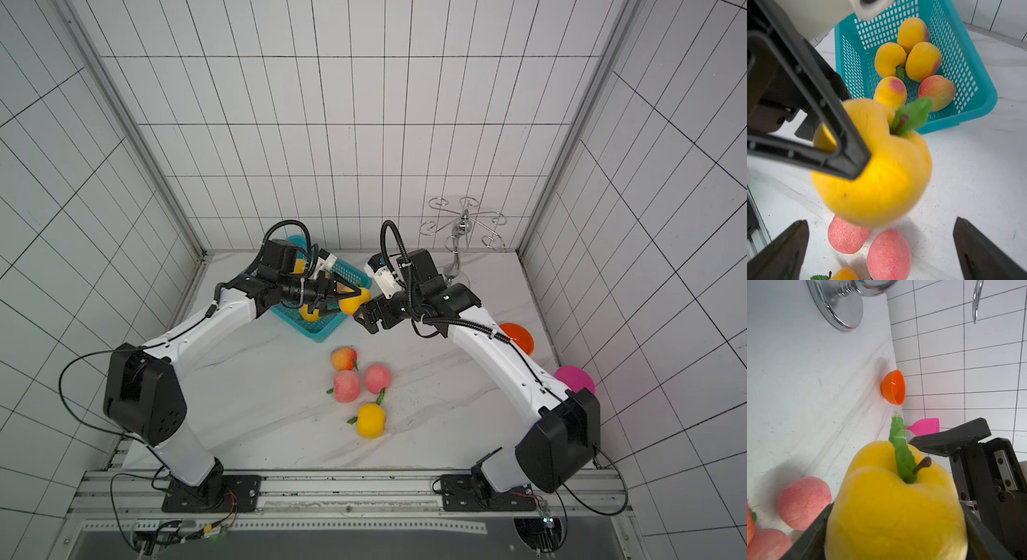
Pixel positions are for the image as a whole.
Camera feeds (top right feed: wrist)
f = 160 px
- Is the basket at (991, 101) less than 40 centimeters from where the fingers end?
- Yep
